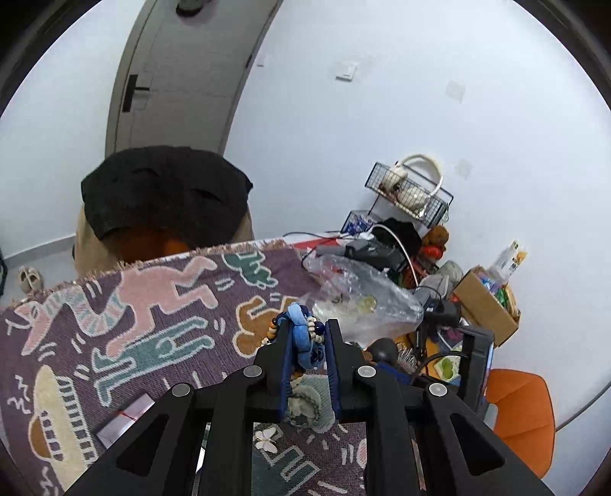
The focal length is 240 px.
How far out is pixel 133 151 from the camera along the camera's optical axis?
43.5 centimetres

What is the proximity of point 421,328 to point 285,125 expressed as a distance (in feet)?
3.75

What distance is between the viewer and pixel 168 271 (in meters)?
0.39

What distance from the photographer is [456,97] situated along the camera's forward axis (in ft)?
1.75

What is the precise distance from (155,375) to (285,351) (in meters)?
0.30

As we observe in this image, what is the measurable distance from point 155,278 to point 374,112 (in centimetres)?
92.3

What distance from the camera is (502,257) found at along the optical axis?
0.55 meters

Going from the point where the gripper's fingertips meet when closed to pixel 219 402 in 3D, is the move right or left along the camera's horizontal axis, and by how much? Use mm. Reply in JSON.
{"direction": "left", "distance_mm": 27}

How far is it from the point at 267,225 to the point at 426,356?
43.79 inches

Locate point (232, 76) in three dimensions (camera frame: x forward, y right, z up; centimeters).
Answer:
(113.0, -49.9, 125.9)

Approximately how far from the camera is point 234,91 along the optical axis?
1.23m

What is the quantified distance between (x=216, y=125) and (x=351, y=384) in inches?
69.06

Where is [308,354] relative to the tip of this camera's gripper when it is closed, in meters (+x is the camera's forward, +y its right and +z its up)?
(-0.018, 0.001, -0.010)

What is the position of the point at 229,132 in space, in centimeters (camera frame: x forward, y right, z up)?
(143.4, -56.2, 95.7)

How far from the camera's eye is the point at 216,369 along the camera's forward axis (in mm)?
318

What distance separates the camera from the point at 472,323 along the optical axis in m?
0.47

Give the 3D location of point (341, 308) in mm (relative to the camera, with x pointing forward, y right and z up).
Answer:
(466, 68, -86)

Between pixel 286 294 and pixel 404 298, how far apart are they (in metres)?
0.25

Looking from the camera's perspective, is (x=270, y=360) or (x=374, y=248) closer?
(x=270, y=360)

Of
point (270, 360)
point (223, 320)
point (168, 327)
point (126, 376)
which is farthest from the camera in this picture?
point (223, 320)

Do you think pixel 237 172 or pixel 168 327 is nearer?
pixel 168 327

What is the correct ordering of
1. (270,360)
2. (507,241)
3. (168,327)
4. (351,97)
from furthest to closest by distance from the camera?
(351,97) → (507,241) → (168,327) → (270,360)

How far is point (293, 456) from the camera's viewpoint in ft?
0.82

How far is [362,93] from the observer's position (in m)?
0.76

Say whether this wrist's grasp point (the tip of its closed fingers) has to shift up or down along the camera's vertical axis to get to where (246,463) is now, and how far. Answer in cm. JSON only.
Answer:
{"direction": "down", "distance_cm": 1.7}

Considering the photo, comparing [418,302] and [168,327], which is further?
[418,302]

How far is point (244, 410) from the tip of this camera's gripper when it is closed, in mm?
74
